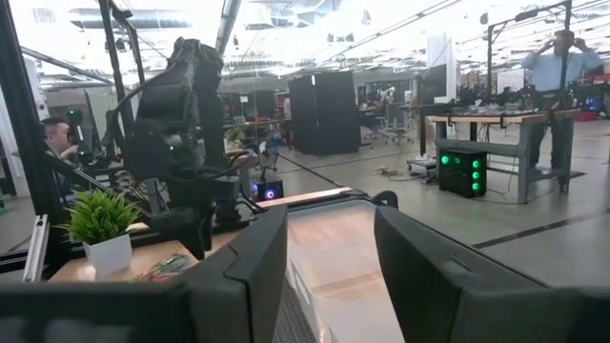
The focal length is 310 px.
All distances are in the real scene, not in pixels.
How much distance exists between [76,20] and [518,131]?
5208 millimetres

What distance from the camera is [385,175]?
4.755 meters

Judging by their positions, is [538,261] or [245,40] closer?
[538,261]

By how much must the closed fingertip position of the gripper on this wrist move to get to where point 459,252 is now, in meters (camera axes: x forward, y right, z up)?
(-0.039, 0.025, -0.001)

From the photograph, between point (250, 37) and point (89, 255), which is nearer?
point (89, 255)

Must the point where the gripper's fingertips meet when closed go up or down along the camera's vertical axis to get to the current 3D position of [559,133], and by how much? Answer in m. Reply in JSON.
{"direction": "up", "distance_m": 0.402}

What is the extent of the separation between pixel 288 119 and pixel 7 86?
492.4 cm

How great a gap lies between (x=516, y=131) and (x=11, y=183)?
5630 millimetres

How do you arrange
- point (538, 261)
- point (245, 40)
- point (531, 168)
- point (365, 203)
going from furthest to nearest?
point (245, 40)
point (531, 168)
point (538, 261)
point (365, 203)

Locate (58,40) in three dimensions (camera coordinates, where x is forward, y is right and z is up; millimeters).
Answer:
(3661, -2968, 1561)

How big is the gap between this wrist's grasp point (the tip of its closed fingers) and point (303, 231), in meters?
0.625

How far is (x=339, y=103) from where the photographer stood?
17.737 feet

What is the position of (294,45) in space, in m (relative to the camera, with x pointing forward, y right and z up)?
(5.073, -0.153, 2.063)

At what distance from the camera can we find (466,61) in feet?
13.280

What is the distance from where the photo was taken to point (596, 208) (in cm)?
274.8

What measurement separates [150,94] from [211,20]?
4.733 m

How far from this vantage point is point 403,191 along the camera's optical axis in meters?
3.921

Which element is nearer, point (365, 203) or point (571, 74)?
point (365, 203)

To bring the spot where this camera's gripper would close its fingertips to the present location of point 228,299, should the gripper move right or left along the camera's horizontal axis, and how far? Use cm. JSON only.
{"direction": "left", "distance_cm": 2.3}

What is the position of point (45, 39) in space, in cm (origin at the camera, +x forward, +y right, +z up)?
(358.7, -306.5, 154.0)

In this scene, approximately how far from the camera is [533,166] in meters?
3.097

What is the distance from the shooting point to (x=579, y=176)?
3696 millimetres

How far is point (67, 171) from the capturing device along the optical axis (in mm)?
636

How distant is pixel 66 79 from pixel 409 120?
16.414 feet

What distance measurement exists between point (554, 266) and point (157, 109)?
7.979 ft

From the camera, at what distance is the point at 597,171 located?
378.3 centimetres

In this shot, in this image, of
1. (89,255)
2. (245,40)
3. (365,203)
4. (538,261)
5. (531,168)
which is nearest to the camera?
(89,255)
